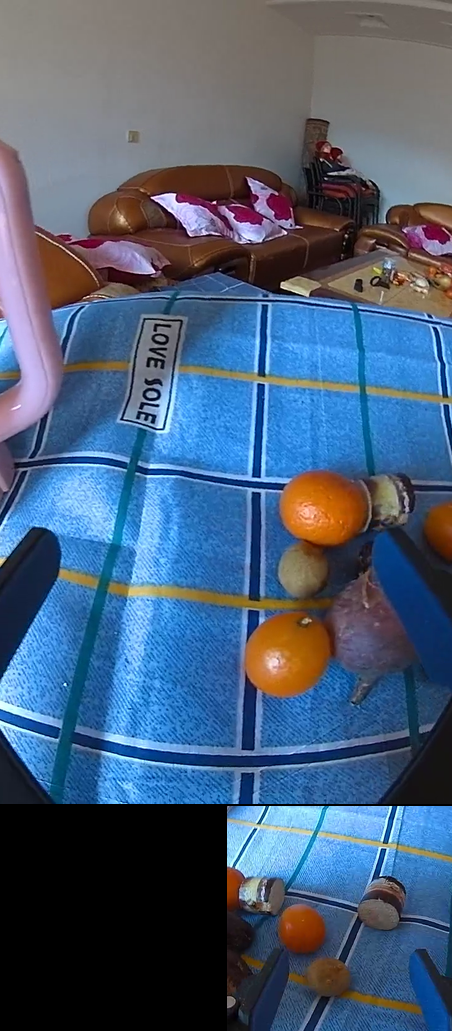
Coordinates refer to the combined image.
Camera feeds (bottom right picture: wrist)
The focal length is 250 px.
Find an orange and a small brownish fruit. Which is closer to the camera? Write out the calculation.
Orange: at (301, 927), depth ≈ 16.9 cm
Small brownish fruit: at (328, 976), depth ≈ 14.5 cm
Depths: 14.5 < 16.9
Closer to the camera: small brownish fruit
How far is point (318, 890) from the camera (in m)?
0.23
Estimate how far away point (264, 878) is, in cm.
20.0
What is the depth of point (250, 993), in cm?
7.6
